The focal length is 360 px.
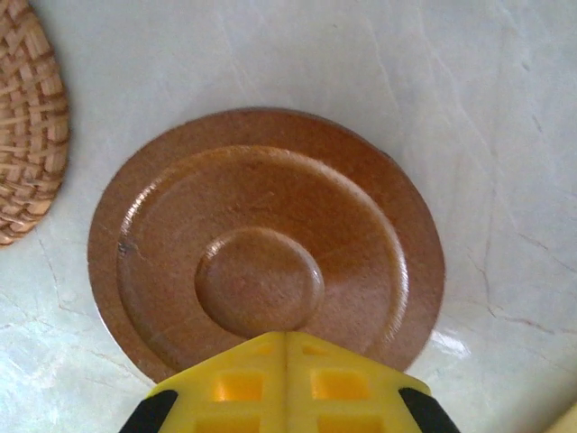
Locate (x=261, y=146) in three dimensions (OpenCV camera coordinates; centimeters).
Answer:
(-0.6, -1.9, 9.3)

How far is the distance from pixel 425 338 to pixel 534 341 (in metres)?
0.04

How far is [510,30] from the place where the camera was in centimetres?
8.8

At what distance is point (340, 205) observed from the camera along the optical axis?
0.10 m

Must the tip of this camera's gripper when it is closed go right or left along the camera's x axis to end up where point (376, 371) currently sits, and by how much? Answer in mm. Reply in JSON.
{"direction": "right", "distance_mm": 17}

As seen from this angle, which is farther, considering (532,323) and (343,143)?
(532,323)

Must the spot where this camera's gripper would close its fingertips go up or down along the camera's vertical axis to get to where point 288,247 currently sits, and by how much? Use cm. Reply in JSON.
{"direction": "up", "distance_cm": 2.6}

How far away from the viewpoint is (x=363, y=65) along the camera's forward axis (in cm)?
9.3

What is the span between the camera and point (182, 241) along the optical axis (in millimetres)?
108

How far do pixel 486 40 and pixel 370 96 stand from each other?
3.1 centimetres

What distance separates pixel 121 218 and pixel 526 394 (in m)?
0.15

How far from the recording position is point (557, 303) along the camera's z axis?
0.11 metres

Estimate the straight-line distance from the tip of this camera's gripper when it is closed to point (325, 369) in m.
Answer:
0.03

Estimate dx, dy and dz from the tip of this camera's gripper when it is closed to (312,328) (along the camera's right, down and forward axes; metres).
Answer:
(0.009, 0.002, 0.024)

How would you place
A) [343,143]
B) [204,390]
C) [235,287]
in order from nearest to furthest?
[204,390] → [343,143] → [235,287]

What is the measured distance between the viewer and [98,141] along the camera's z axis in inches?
4.22

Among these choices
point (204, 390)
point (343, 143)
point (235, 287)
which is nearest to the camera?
point (204, 390)

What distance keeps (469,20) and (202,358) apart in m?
0.13

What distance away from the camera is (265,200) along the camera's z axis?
101 millimetres

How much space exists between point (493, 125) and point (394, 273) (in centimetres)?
4.9

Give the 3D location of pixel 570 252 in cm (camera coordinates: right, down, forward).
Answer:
(8.8, 1.1, 10.7)

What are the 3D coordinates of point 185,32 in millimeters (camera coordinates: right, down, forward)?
(-26, -50, 94)

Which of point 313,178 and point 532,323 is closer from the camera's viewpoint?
point 313,178

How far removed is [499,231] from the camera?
107 mm

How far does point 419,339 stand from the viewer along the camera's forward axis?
0.11m

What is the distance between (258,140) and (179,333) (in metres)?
0.07
